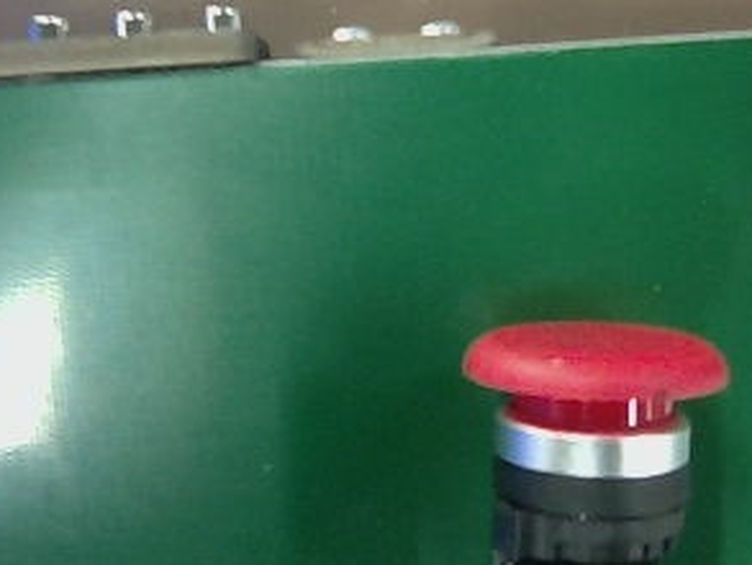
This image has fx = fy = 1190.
### How long is the red cap located at [576, 376] at its longest point?
42 millimeters

### What's the z-distance of the red cap located at [576, 376] from the camera?
185 millimeters

